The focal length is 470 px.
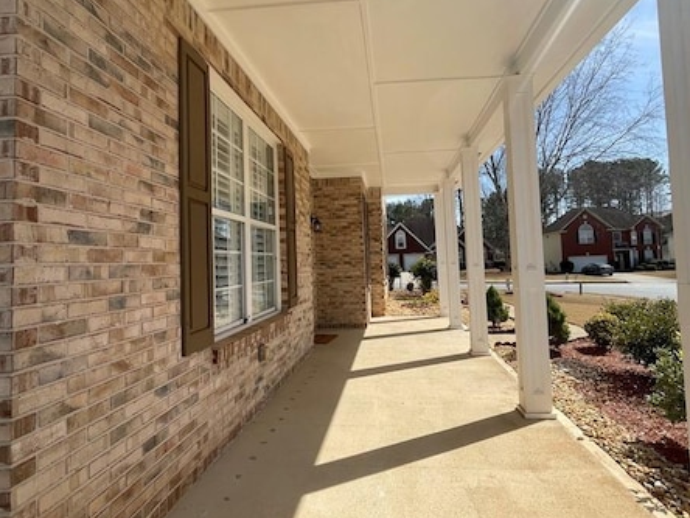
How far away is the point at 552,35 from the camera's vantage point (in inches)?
122

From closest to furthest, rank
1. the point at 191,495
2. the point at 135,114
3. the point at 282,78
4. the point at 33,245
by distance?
the point at 33,245, the point at 135,114, the point at 191,495, the point at 282,78

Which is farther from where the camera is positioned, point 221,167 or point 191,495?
point 221,167

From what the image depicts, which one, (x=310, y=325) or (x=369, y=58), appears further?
(x=310, y=325)

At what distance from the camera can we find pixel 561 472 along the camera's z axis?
2814 mm

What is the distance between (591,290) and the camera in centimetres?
1974

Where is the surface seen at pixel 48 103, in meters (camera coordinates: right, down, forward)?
(-1.07, -0.56, 1.71)

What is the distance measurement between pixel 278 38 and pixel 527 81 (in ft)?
6.76

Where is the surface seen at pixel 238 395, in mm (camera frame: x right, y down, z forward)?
(-809, 1045, 3672)

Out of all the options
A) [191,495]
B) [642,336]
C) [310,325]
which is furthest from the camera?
[310,325]

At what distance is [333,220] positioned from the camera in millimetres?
9144

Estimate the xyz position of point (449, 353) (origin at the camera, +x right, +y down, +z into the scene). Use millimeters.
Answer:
(1465, 1306, 6449)

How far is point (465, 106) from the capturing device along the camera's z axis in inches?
195

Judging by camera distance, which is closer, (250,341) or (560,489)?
(560,489)

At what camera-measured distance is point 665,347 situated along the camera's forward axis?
16.7 ft

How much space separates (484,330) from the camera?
6322 mm

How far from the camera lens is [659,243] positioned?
30.6 meters

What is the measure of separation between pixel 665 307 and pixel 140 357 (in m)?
5.89

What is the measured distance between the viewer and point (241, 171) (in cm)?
433

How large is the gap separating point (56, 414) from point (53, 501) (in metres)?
0.30

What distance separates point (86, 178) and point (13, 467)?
1.04m

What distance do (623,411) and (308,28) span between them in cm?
416

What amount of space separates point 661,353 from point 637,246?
35.5 meters
